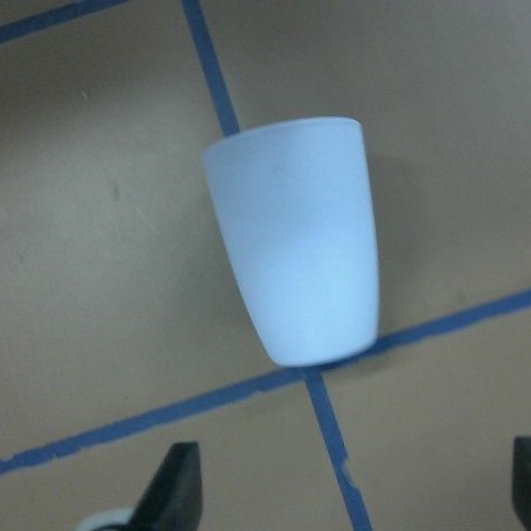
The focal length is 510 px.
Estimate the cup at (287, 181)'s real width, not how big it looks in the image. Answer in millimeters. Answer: Roughly 68 millimeters.
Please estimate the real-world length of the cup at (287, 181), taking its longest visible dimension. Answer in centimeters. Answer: around 10.7 centimeters
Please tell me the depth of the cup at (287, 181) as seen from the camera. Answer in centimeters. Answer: It's roughly 21.8 centimeters from the lens.
